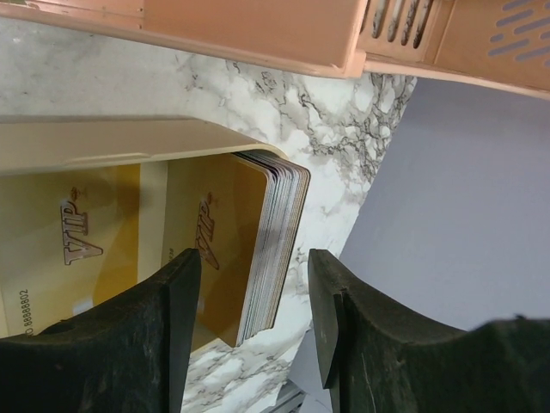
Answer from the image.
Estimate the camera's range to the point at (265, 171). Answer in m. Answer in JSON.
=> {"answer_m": 0.135}
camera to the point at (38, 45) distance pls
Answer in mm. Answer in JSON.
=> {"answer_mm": 115}
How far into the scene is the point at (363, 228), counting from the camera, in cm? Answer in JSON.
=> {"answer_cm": 41.9}
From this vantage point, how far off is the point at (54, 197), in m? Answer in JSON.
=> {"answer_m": 0.134}
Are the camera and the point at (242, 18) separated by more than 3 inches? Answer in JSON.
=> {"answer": true}
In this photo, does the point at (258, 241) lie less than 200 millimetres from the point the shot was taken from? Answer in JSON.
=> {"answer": true}
